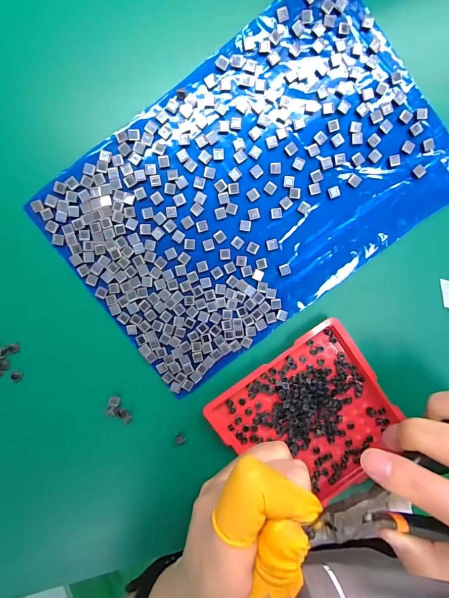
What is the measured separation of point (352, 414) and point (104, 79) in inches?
16.86

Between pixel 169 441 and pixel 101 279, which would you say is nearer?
pixel 101 279

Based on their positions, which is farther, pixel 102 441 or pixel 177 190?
pixel 102 441

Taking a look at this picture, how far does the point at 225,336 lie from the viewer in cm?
20.9

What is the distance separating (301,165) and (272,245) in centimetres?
5.0

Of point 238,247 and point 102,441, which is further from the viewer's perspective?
point 102,441

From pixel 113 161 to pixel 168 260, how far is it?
65 mm

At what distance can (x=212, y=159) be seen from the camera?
0.651 ft

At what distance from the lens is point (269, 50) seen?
19.3 cm

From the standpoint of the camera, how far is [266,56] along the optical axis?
194 millimetres

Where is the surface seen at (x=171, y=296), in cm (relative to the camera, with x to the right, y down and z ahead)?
(-3.2, -0.2, 20.5)

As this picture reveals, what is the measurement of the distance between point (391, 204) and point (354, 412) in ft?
0.435

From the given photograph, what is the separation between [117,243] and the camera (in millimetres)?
201

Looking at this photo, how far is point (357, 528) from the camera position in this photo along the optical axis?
0.462 ft

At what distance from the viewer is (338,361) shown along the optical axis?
0.214 m

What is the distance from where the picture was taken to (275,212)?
0.203m

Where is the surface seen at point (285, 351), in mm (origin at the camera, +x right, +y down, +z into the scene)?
(39, 33, 213)

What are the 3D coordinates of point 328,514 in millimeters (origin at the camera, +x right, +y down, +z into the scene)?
(43, 89, 139)

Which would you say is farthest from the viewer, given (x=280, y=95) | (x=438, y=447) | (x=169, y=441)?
(x=169, y=441)

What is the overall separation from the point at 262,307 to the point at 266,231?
0.046 metres

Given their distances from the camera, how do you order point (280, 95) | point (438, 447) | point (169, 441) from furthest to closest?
point (169, 441), point (280, 95), point (438, 447)

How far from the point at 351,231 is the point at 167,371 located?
143mm

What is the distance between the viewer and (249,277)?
0.206m
